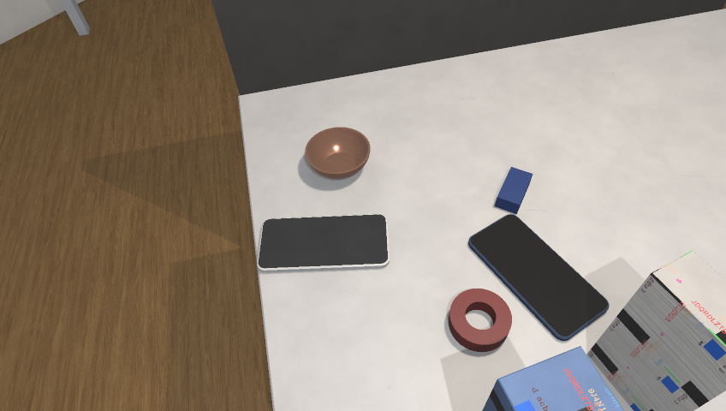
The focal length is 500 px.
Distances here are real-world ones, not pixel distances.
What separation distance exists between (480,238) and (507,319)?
11.1 centimetres

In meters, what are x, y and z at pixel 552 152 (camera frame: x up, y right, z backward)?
(0.073, 0.262, -0.690)

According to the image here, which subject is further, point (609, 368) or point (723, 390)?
point (609, 368)

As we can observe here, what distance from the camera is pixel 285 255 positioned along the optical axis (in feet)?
1.951

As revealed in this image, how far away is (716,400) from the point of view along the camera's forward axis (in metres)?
0.480

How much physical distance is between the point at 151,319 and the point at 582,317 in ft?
3.882

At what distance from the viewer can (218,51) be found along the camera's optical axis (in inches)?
84.32

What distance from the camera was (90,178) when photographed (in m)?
1.710

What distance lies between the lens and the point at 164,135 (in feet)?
5.996

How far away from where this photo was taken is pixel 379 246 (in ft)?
1.958

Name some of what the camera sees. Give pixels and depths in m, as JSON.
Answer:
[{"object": "block", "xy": [513, 190], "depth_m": 0.627}, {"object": "phone", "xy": [324, 243], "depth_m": 0.603}, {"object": "bowl", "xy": [337, 152], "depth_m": 0.703}]

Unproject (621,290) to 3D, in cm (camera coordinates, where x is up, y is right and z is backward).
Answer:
(-9.5, 28.8, -55.6)

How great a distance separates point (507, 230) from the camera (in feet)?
1.977

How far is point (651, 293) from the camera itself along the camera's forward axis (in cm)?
39.3

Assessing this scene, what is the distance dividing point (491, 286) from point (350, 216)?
190 millimetres

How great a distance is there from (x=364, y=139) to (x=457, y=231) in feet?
0.587

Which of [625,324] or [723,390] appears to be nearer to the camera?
[723,390]

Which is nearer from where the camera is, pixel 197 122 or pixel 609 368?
pixel 609 368
